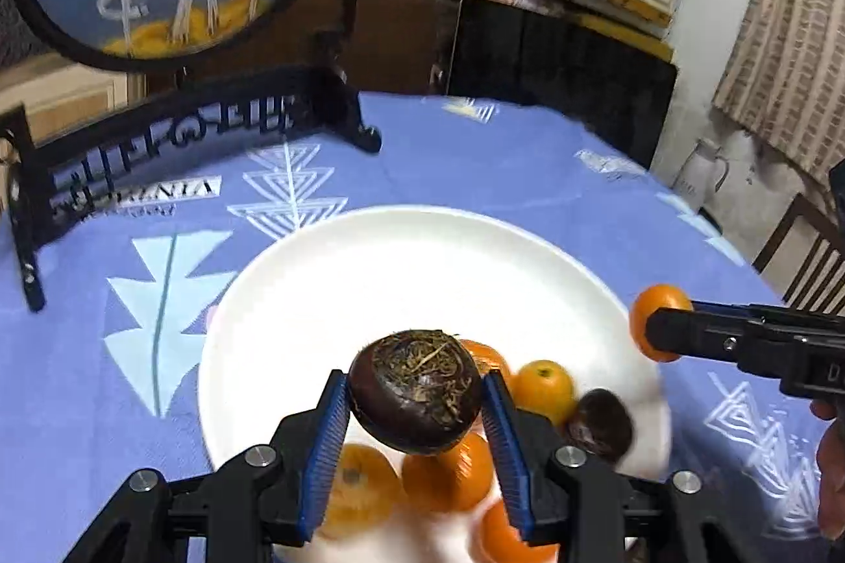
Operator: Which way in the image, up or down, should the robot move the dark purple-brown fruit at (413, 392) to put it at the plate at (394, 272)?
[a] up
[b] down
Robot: a
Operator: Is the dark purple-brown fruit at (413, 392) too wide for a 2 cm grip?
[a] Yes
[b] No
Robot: a
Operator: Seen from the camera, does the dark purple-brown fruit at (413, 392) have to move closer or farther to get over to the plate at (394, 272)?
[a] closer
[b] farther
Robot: b
